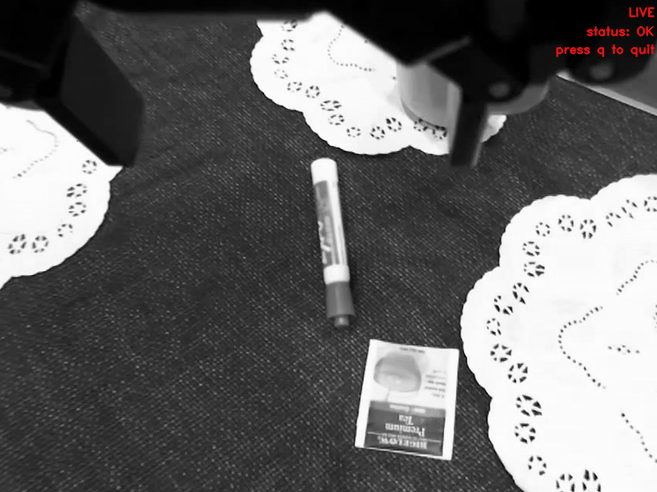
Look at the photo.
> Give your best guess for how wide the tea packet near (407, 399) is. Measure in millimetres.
57
